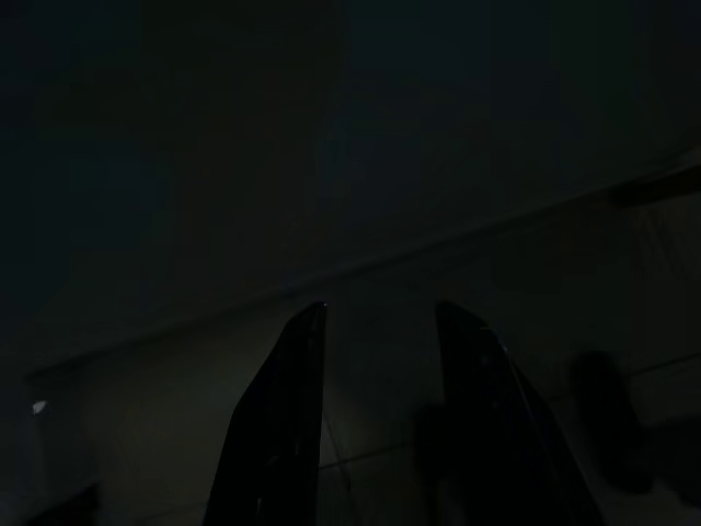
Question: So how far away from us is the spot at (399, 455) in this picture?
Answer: ~0.635 m.

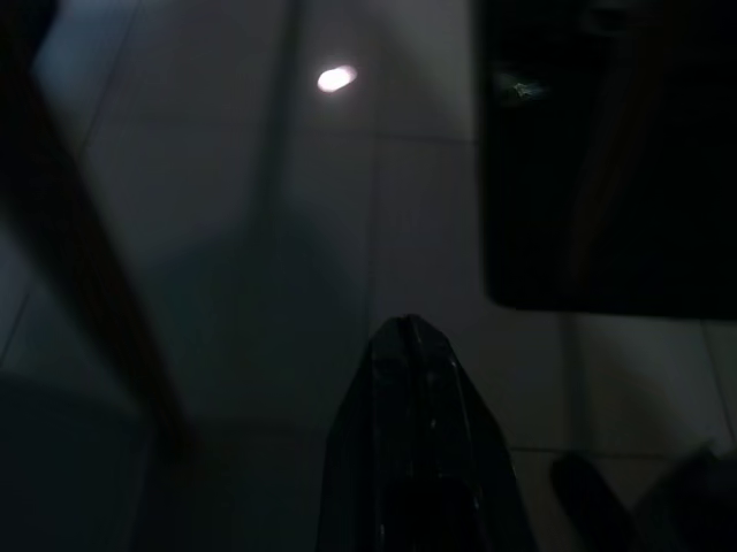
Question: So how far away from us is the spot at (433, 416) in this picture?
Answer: ~0.073 m.

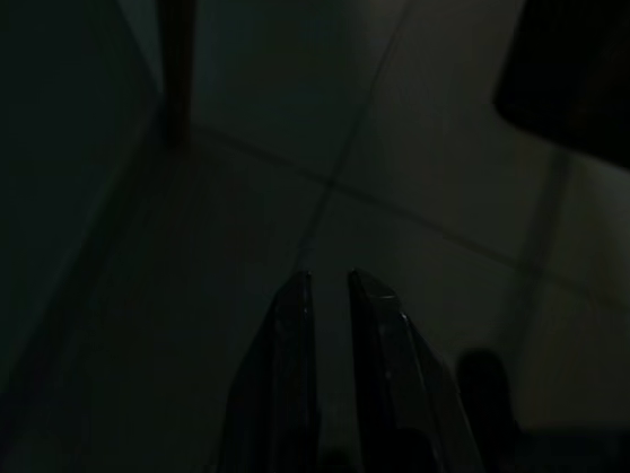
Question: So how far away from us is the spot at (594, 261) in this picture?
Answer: ~0.745 m.

